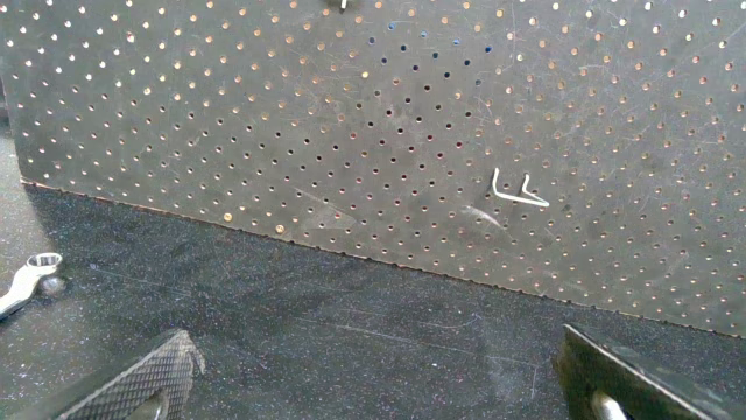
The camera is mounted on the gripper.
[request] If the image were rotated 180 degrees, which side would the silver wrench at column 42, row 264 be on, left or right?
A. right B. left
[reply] A
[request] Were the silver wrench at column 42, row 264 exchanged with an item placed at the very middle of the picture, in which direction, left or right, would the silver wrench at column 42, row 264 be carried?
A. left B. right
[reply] B
